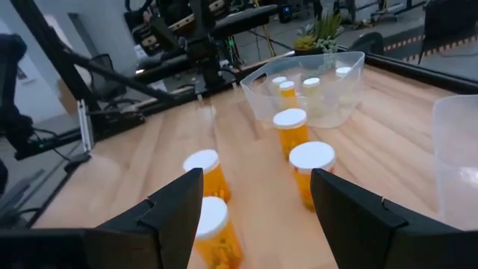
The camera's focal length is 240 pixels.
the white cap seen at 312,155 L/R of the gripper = right
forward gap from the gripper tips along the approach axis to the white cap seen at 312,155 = 5.3 inches
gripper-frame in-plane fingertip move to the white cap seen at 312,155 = right by 2.6 inches / down by 2.1 inches
